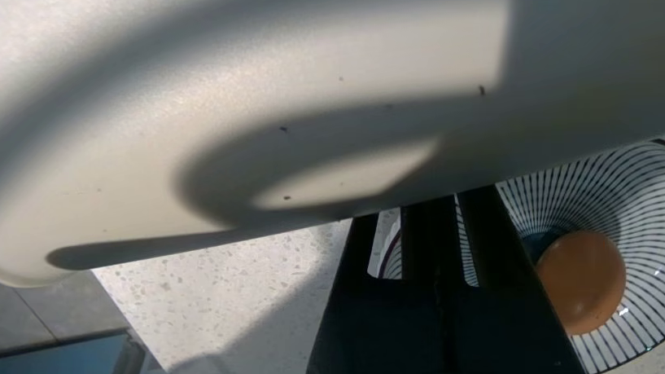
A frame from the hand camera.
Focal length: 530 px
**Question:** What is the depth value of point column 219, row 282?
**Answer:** 30 centimeters.

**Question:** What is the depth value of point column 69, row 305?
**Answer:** 150 centimeters.

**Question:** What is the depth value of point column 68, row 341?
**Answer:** 156 centimeters.

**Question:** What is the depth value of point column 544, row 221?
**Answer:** 26 centimeters.

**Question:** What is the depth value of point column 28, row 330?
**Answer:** 153 centimeters.

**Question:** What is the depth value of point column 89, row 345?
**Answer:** 155 centimeters.

